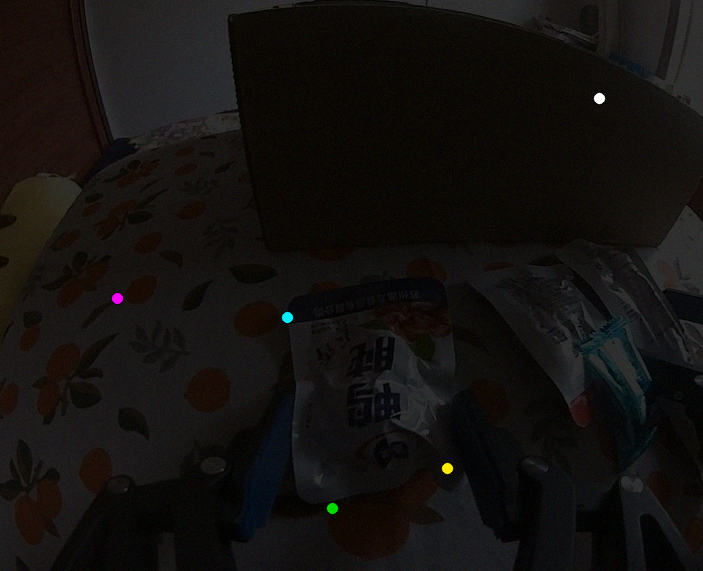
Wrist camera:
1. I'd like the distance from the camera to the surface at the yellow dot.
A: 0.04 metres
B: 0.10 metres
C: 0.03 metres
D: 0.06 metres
B
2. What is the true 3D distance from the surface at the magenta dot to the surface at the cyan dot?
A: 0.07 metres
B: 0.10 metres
B
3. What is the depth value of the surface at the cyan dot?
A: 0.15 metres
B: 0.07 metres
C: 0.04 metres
A
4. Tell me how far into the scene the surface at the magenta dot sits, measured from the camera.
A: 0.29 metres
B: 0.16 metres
B
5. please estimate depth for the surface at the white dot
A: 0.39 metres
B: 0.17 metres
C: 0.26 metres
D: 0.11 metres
D
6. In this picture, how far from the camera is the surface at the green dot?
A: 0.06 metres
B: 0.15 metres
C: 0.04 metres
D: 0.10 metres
D
